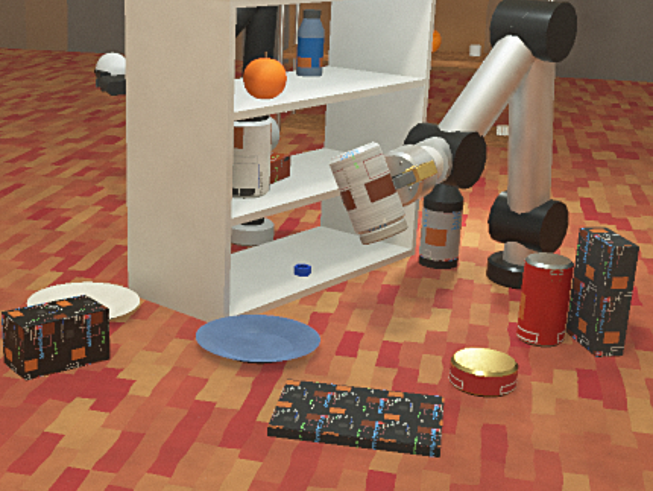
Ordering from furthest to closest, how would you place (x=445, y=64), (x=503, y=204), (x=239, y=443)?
(x=445, y=64) > (x=503, y=204) > (x=239, y=443)

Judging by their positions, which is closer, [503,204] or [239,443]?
[239,443]

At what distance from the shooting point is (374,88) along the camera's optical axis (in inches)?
66.54

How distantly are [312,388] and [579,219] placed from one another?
3.454 feet

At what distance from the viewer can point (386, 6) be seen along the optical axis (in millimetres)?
1821

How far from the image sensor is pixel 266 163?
158.5cm

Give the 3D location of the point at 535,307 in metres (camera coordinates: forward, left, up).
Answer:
(1.497, -0.290, -0.088)

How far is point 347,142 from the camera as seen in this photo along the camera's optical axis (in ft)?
6.334

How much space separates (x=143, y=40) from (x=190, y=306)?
0.395 meters

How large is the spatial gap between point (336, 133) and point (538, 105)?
420 millimetres

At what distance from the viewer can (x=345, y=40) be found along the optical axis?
6.190ft

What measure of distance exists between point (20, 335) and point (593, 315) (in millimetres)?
781

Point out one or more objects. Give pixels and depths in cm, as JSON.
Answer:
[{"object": "can", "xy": [544, 298], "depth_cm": 148.8}, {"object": "box", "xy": [602, 291], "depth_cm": 146.7}, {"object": "bottle", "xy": [441, 228], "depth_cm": 180.8}]

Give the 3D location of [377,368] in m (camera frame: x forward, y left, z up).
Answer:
(1.407, -0.067, -0.165)

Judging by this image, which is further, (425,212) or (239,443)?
(425,212)

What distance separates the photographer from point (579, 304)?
1.530 metres

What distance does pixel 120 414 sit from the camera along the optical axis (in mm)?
1232

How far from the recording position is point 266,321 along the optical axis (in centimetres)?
151.3
